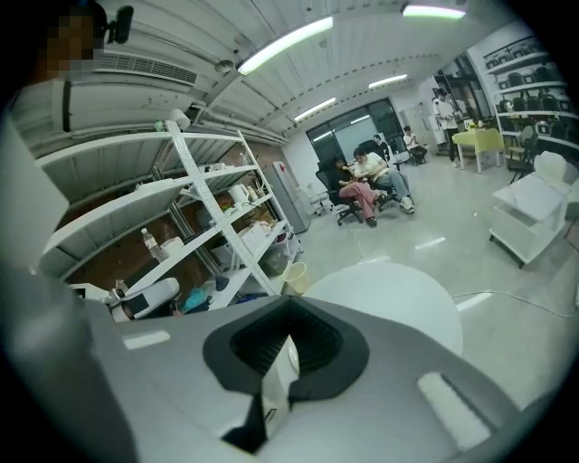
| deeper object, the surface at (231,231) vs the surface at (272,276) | surface at (272,276) |
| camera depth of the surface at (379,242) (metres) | 1.37 |
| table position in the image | (388,304) |
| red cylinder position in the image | Not visible. |
